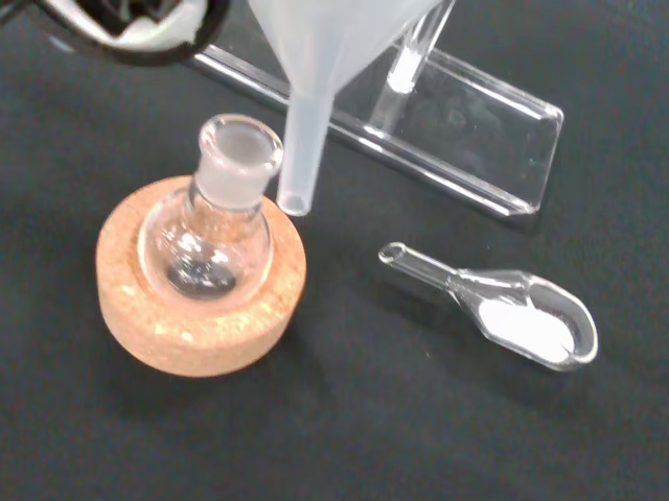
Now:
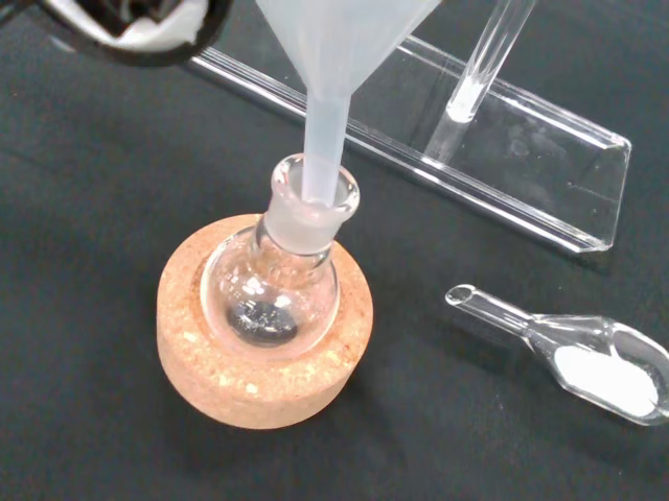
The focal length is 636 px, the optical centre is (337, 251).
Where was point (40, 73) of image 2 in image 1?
out of view
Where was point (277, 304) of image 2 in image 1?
[213, 259]
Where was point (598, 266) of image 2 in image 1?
[525, 227]
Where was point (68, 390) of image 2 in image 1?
[14, 342]
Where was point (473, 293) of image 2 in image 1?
[403, 251]
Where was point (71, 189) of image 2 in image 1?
[17, 154]
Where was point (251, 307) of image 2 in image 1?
[187, 262]
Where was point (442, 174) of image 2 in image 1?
[384, 143]
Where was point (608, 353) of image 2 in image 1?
[525, 304]
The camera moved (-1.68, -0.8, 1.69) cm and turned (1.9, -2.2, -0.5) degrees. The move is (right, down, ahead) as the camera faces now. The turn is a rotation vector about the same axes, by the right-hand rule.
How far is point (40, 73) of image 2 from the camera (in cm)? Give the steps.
In image 1: out of view, so can't triangulate
Depth: about 30.4 cm
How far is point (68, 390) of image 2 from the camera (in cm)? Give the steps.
In image 1: (14, 342)
Lens distortion: small
Without the rotation = (14, 342) rotated by (-1.9, 2.2, 0.5) degrees = (42, 359)
Parallax in y = 359 - 390 = -31 px
Pixels from centre = 359 - 251 = 108 px
Depth = (focal length * move down - pixels from centre * move ahead) / parallax = (636 * (-0.8) - 108 * 1.69) / (-31) = (-508.8 - 182.52) / (-31) = -691.32 / (-31) = 22.3 cm
